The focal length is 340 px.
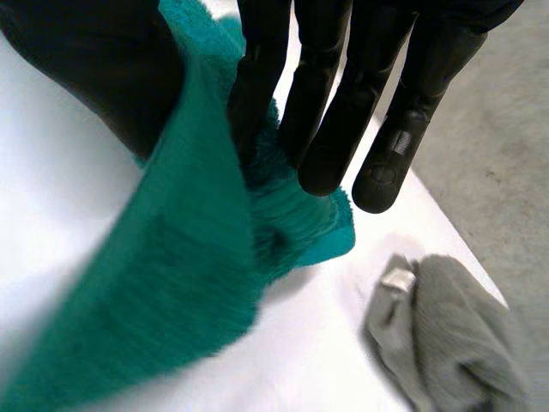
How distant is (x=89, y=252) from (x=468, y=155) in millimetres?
630

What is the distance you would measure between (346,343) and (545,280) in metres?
0.495

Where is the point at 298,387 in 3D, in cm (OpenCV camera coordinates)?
(2.1, 14.4, 26.2)

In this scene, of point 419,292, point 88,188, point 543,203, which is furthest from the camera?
point 543,203

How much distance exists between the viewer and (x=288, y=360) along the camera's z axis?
270mm

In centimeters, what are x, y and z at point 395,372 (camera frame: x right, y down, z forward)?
(11.0, 15.0, 29.7)

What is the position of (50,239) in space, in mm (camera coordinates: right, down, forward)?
(-138, 23, 209)

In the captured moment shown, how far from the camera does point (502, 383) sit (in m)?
0.267

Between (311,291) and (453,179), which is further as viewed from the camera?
(453,179)

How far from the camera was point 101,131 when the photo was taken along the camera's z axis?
27.3cm

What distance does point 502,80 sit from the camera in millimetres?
552

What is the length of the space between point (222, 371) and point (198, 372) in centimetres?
1.8

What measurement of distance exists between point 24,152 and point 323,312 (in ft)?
0.897

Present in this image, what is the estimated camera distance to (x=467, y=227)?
645 mm

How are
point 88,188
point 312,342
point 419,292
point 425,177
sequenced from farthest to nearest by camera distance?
point 425,177
point 419,292
point 312,342
point 88,188

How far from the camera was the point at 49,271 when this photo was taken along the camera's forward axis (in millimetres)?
200

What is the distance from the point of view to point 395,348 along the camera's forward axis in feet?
0.974

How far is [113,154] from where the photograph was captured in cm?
26.9

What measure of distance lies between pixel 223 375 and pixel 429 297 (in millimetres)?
220

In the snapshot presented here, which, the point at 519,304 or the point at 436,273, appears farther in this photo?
the point at 519,304

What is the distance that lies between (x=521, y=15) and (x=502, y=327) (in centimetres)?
47.2

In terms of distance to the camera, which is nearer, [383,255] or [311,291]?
[311,291]

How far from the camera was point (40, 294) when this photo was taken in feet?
0.630
